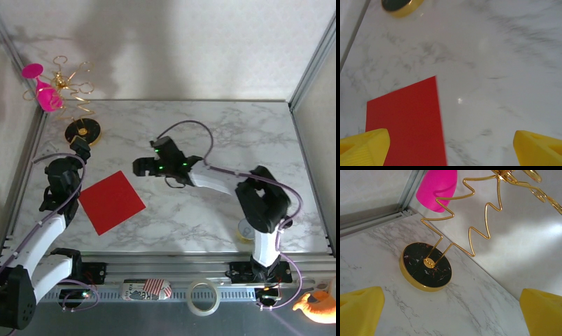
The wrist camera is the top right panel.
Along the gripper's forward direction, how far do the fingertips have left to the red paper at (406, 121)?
122 millimeters.
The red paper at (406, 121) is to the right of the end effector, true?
No.
